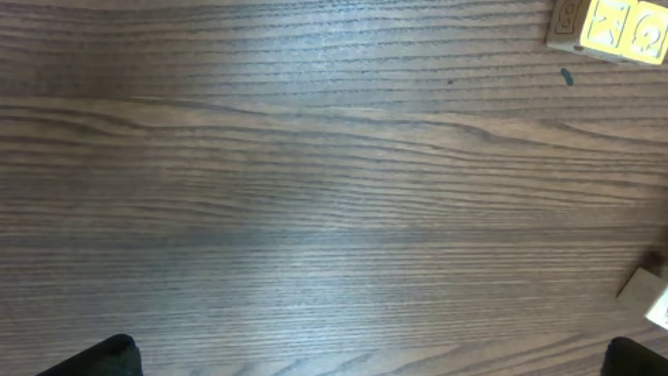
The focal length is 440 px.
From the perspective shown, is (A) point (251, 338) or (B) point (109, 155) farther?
(A) point (251, 338)

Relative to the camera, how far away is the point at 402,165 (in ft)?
0.869

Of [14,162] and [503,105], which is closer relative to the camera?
[14,162]

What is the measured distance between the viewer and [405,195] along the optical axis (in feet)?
0.888

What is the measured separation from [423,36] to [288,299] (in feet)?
0.572

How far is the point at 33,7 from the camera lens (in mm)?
209

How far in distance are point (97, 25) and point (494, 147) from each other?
0.736 feet

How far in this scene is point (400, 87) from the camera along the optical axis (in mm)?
251

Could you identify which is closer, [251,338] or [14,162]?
[14,162]

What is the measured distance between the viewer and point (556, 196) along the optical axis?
0.293 meters

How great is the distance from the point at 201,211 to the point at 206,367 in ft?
0.338

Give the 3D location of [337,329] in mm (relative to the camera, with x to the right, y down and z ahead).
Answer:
(3, 93, 288)

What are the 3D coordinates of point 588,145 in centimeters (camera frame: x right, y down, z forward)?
(17.1, -2.9, 28.6)

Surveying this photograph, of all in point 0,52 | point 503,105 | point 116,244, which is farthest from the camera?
point 503,105

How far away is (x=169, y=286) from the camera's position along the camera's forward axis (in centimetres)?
25.8

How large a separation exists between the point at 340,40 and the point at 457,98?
77 mm

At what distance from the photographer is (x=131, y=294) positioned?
0.255 meters

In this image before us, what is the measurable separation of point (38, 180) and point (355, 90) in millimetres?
167

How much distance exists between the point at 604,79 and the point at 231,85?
0.758ft

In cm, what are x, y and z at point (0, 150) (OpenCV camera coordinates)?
(-15.9, -1.8, 22.3)

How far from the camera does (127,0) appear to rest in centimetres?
21.5

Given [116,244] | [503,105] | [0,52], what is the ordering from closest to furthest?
[0,52] < [116,244] < [503,105]

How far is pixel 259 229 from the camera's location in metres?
0.259
